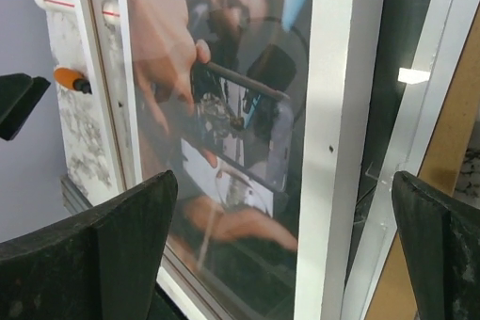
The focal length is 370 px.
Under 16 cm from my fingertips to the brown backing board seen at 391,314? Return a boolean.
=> True
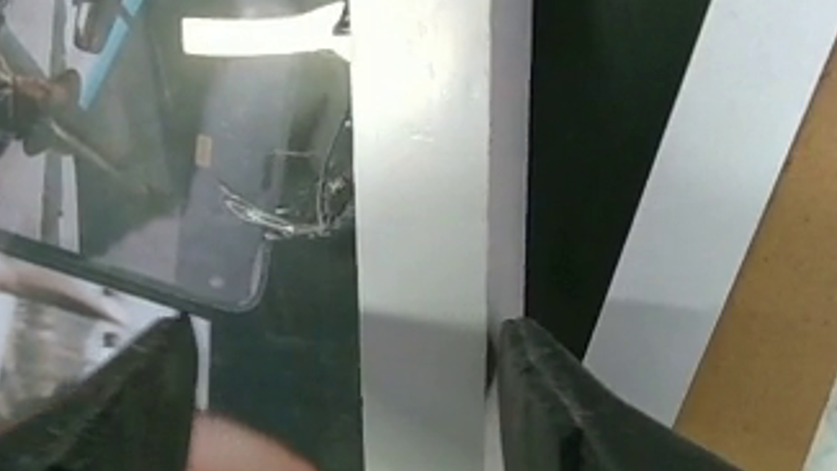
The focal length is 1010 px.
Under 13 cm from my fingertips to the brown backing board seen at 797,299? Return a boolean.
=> True
